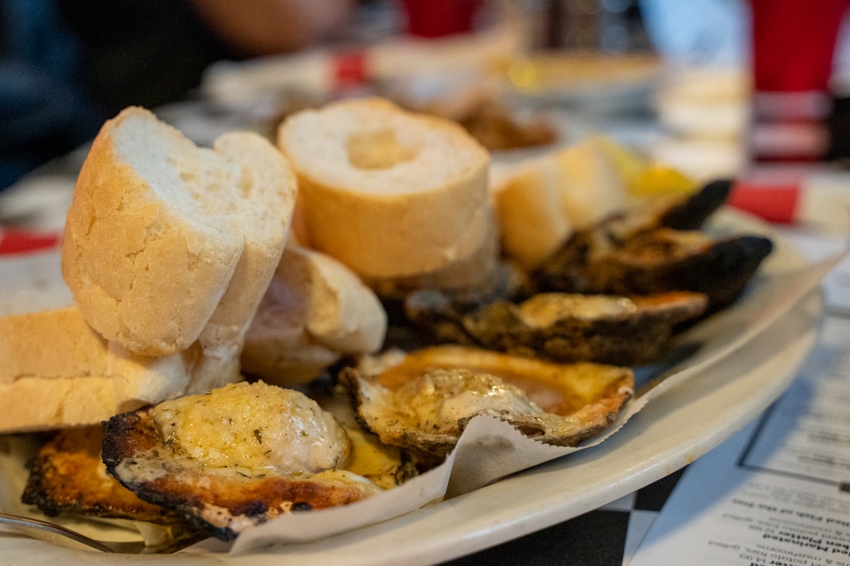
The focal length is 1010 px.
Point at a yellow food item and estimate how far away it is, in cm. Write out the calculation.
Location: (660, 183)
Edge pixels: (626, 185), (695, 183)
Size in the image = sqrt((695 - 626)^2 + (185 - 183)^2) = 69 px
True size ≈ 2.9 cm
Depth = focal length * true size / size in the image = 1010 * 2.9 / 69 = 42.4 cm
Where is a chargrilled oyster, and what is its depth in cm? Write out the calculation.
Location: (563, 323)
Edge pixels: (414, 323), (699, 315)
Size in the image = sqrt((699 - 414)^2 + (323 - 315)^2) = 285 px
True size ≈ 9.0 cm
Depth = focal length * true size / size in the image = 1010 * 9.0 / 285 = 31.9 cm
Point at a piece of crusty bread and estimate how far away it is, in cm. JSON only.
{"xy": [69, 375], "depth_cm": 28.7}
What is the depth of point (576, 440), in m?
0.264
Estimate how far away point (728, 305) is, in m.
0.345
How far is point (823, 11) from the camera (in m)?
0.530
